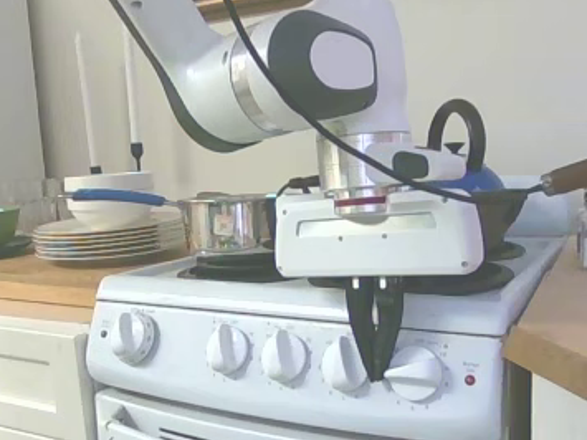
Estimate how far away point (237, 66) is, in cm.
50.9
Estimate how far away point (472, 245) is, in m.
0.538
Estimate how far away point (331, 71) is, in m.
0.496
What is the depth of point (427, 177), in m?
0.534
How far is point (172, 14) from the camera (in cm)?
54.4
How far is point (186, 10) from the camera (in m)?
0.555
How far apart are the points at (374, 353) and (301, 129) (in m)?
0.219
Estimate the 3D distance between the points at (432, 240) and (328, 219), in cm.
10.5
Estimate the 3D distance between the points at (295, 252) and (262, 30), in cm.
21.8
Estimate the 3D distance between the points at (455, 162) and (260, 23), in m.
0.197
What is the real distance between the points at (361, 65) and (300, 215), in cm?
16.6
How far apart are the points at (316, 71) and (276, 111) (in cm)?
4.3
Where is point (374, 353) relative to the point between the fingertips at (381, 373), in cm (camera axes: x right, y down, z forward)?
-0.7, -1.9, -0.4
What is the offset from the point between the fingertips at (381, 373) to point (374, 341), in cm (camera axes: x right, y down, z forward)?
-0.7, -3.1, -1.1
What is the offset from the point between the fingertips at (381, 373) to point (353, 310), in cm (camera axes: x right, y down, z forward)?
-2.6, -5.8, -0.1
